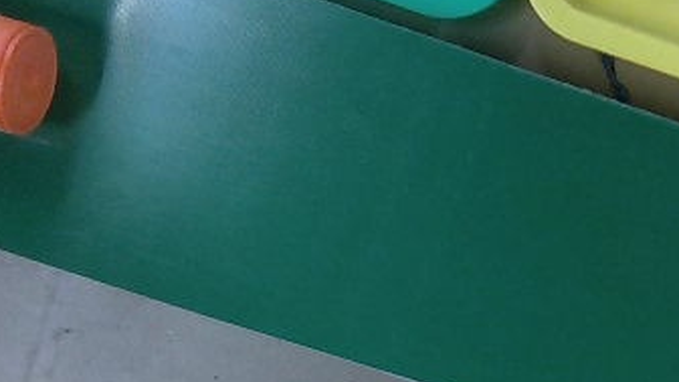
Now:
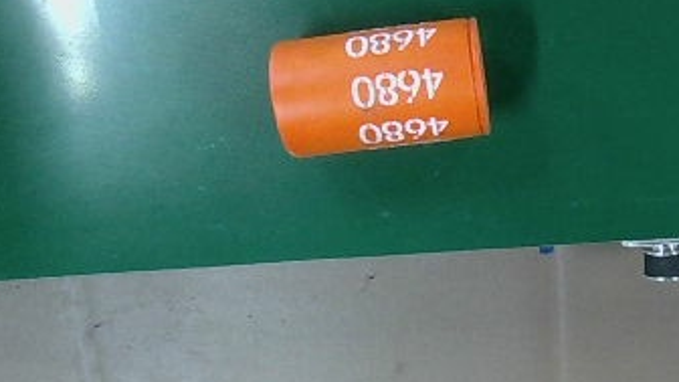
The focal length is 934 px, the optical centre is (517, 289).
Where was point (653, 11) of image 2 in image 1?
out of view
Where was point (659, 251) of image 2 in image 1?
out of view
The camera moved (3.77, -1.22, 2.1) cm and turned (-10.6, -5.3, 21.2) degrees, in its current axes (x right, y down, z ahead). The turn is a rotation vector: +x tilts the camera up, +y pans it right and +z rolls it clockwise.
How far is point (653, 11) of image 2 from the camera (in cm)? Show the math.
Match in image 1: out of view, so can't triangulate
Depth ~ 38.3 cm
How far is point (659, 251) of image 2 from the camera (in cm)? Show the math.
Match in image 1: out of view, so can't triangulate
Depth ~ 44.1 cm
